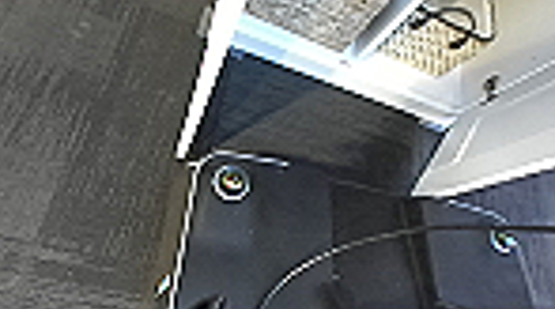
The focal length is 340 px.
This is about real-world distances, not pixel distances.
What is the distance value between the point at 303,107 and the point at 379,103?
0.875ft

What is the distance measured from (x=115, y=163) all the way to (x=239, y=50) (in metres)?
0.450

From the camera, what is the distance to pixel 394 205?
0.670 meters

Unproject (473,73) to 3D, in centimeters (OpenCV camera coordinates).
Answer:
(59.1, -24.4, 104.2)

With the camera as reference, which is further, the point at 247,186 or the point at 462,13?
the point at 462,13

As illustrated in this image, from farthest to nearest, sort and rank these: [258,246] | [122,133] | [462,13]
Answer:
[462,13] → [122,133] → [258,246]

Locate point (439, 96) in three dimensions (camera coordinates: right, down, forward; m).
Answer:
(0.491, -0.177, 1.043)

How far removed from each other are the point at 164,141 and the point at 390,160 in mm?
633

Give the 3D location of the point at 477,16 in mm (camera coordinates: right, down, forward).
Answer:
(568, -391, 989)

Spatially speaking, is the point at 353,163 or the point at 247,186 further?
the point at 353,163

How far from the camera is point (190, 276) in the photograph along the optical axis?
0.422 m

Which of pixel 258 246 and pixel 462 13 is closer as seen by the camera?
pixel 258 246

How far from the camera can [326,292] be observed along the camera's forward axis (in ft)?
1.579

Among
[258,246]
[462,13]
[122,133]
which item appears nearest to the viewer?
[258,246]

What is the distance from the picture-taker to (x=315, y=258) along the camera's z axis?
501 mm

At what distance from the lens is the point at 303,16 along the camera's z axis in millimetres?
886

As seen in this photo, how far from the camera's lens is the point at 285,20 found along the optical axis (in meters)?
0.903

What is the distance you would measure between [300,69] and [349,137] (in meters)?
0.241

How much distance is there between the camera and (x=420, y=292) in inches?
22.40

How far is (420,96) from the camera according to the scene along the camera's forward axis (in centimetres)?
101.8

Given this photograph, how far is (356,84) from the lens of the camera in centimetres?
104.0

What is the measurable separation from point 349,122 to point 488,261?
49.8 centimetres

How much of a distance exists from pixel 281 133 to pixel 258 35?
0.265 m
